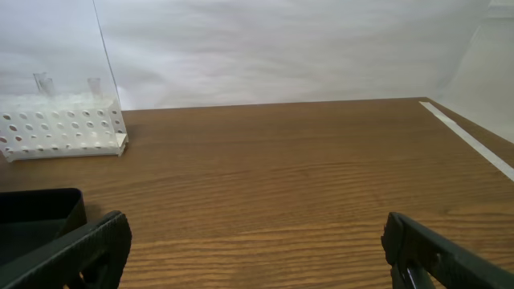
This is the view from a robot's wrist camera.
Side of the black tray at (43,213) with respect to the end effector: left or right?
left
If the gripper moves 30 cm in the direction it points, is it still short of the black tray, or not? True or false?
false
